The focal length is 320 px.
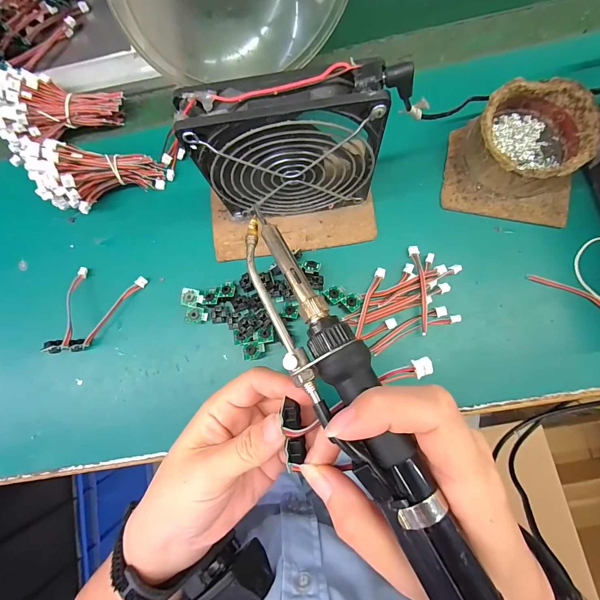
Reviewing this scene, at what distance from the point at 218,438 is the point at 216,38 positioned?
12.59 inches

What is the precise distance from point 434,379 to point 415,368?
138 mm

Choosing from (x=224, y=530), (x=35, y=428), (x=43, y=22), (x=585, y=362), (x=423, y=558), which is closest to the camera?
(x=423, y=558)

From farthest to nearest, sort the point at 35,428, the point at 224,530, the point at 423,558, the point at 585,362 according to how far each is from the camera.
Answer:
the point at 35,428 > the point at 585,362 > the point at 224,530 > the point at 423,558

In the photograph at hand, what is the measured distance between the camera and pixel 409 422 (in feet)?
0.352

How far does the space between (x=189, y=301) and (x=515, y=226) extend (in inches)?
11.21

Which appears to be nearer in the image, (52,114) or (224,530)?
(224,530)

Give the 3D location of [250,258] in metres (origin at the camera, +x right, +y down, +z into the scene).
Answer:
(-0.022, -0.019, 0.145)

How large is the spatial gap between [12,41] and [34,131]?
0.452 feet

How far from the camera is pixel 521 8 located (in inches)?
12.05

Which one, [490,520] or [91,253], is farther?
[91,253]

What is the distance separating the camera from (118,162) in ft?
0.939

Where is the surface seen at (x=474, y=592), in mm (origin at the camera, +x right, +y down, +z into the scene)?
(58, 98, 107)

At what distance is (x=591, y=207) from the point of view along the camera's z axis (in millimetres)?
264

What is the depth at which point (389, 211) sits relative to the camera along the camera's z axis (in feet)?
0.927

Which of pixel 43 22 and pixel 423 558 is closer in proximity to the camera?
pixel 423 558

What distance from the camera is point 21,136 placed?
297mm

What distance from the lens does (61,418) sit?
0.281m

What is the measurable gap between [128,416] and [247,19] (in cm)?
36.4

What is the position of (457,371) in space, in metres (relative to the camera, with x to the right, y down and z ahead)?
(0.128, 0.058, 0.259)

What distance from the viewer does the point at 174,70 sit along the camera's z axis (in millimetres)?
256

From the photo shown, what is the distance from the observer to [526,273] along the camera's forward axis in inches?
10.44

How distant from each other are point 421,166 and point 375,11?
18.9cm
